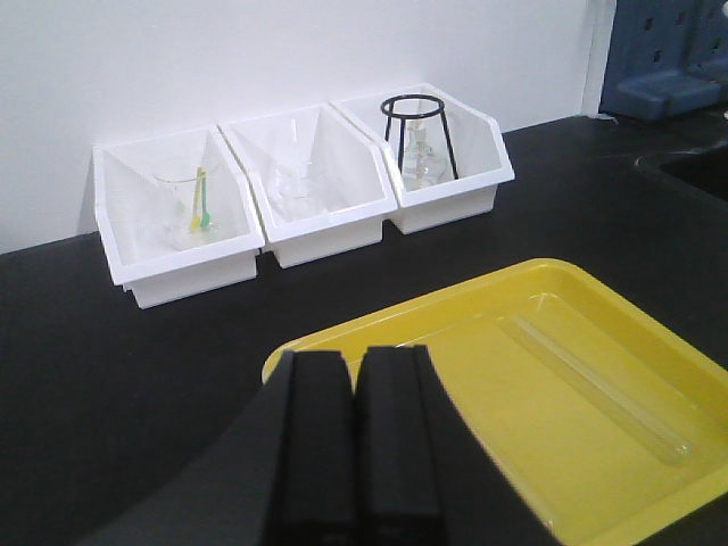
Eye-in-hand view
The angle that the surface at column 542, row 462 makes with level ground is 2°.
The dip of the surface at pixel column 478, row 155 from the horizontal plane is 86°.
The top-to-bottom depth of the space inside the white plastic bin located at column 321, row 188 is 10.5 cm.
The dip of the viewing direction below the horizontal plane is 36°.
